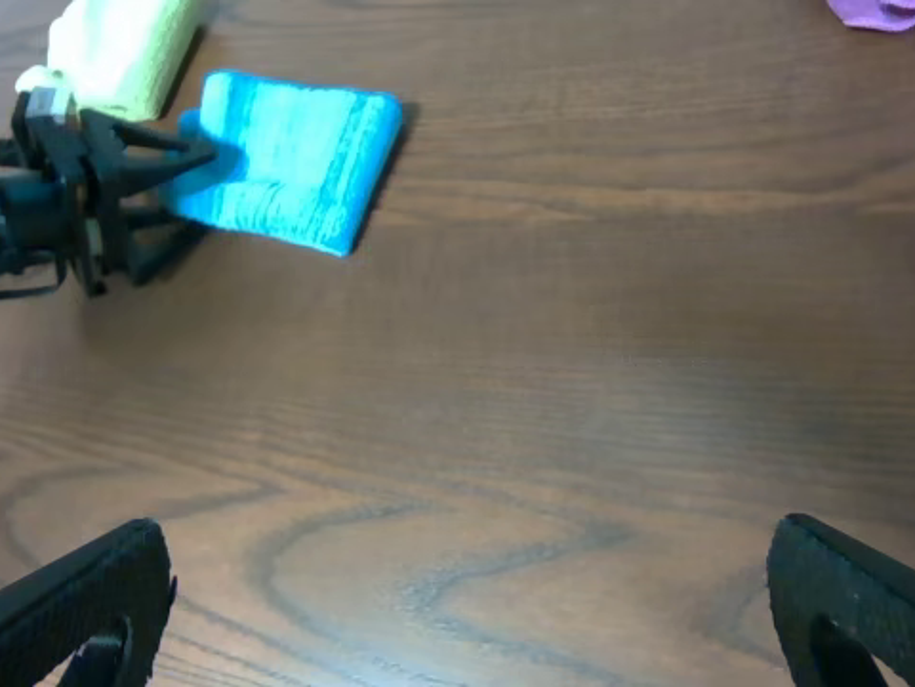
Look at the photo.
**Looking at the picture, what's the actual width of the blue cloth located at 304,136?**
10.9 centimeters

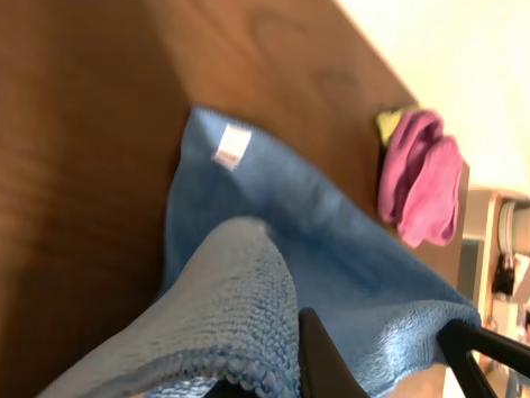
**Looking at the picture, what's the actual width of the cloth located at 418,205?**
12.1 centimeters

